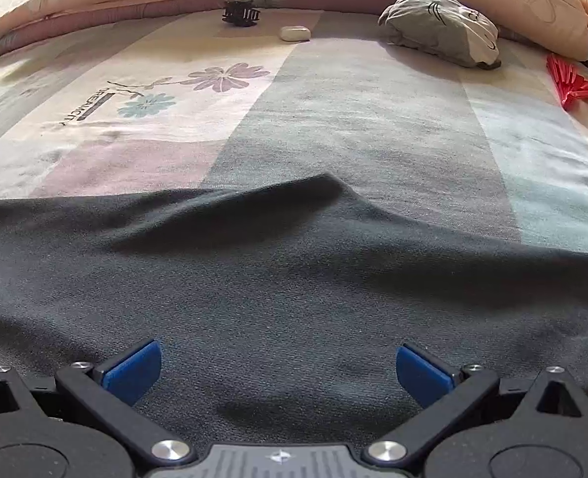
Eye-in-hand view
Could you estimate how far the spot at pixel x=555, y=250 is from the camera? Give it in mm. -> about 195 mm
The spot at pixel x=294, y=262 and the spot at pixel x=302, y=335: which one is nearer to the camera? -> the spot at pixel x=302, y=335
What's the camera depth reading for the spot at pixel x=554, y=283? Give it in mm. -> about 186 mm
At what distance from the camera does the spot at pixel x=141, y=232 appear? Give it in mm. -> about 219 mm
